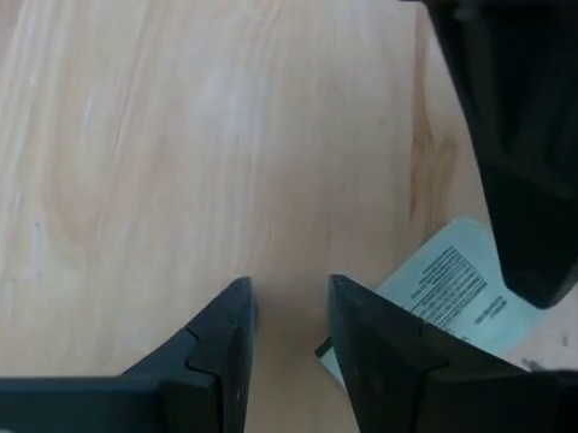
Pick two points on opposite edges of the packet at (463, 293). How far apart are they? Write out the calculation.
Real size ≈ 3.5 cm
Edges: (420, 248), (513, 347)
Apparent size = √((513 − 420)² + (347 − 248)²) = 136 px
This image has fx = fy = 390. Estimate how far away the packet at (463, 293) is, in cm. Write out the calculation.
Distance = focal length × real size / apparent size = 390 × 3.5 / 136 = 10.0 cm
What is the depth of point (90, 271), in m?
0.105
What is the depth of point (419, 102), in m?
0.116
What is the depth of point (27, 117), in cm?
11.2
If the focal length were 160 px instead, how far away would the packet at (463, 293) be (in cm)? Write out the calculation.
Distance = focal length × real size / apparent size = 160 × 3.5 / 136 = 4.1 cm
